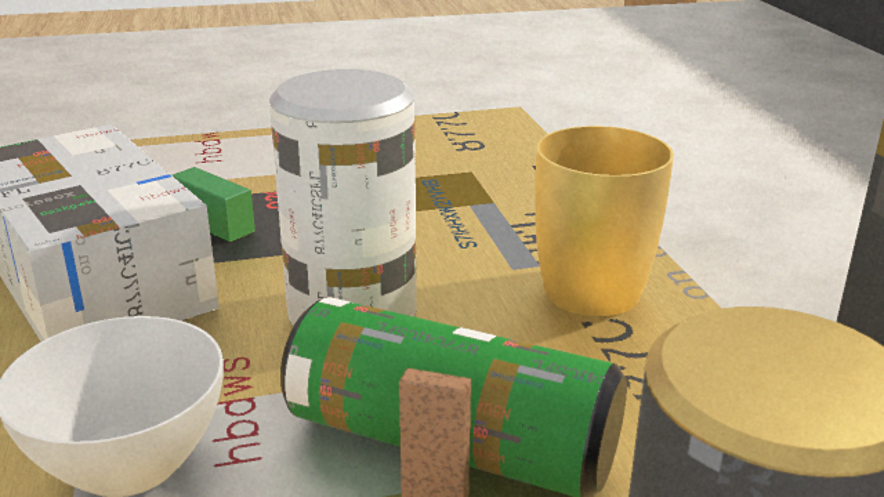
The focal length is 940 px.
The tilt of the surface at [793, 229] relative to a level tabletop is 0°.
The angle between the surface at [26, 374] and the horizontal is 78°.
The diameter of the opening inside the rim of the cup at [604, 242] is 65 mm.
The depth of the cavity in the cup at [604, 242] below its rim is 77 mm.
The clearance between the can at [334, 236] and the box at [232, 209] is 80 mm.
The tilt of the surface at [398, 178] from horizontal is 90°.
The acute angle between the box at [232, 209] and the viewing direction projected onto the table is 50°.
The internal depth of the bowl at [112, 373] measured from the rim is 40 mm.
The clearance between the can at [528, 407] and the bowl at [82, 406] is 23 mm.
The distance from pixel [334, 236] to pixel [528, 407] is 132 mm.
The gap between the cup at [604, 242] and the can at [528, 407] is 89 mm.
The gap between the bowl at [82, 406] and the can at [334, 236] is 66 mm.
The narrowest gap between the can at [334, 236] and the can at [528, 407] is 20 mm.
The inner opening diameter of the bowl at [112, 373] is 81 mm.
